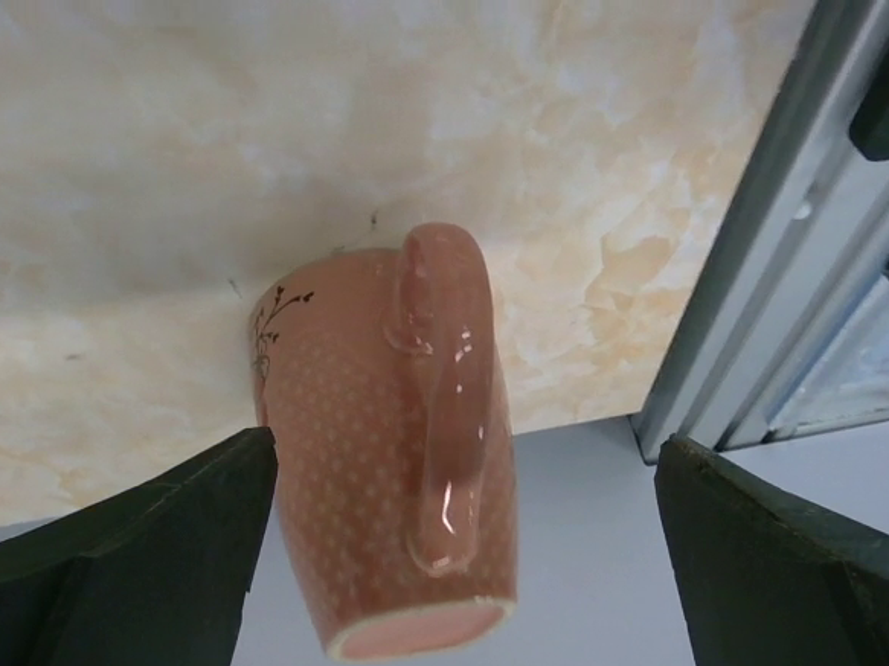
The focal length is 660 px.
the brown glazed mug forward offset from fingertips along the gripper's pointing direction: 3.5 cm.
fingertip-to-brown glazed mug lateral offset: 2.3 cm left.
